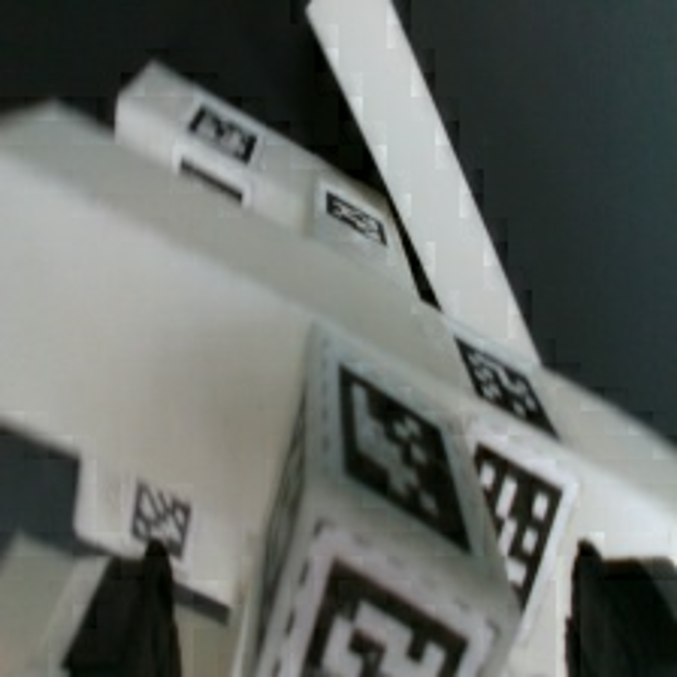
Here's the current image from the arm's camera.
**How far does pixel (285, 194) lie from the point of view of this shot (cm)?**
The depth is 14.9 centimetres.

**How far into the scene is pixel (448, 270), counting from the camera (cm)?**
Maybe 16.5 centimetres.

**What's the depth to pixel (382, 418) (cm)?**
Close to 7.8 centimetres.

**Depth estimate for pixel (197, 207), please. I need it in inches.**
Pixel (197, 207) sits about 4.1 inches away.

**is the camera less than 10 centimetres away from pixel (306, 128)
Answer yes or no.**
No.

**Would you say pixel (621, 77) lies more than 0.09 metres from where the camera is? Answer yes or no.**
Yes.

